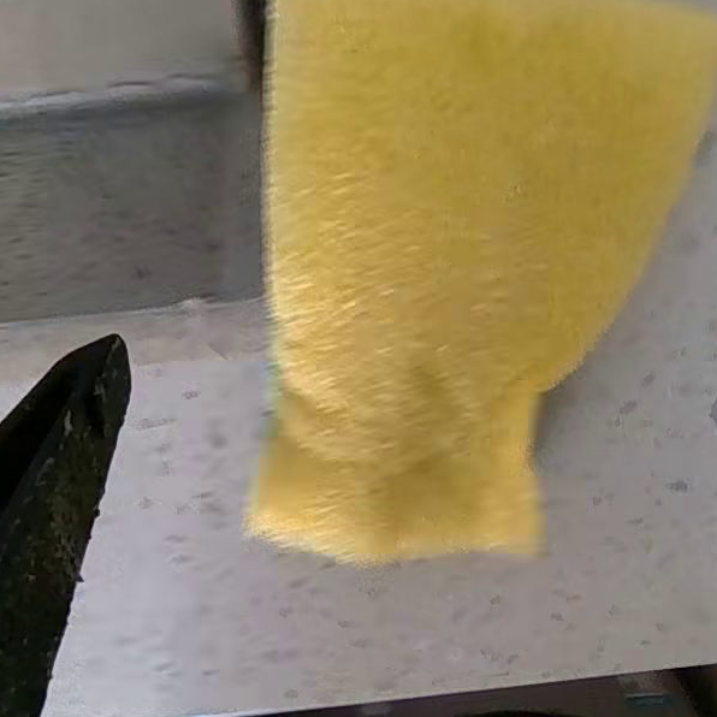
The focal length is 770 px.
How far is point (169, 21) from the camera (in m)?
0.304
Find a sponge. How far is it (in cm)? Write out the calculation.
Location: (452, 276)
Endpoints: (265, 261), (639, 276)
Size in the image = √((639 - 265)² + (276 - 261)²) = 374 px
True size ≈ 5.7 cm
Distance from the camera = focal length × true size / size in the image = 770 × 5.7 / 374 = 11.7 cm
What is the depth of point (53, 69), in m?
0.310
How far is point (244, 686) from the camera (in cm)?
17.5
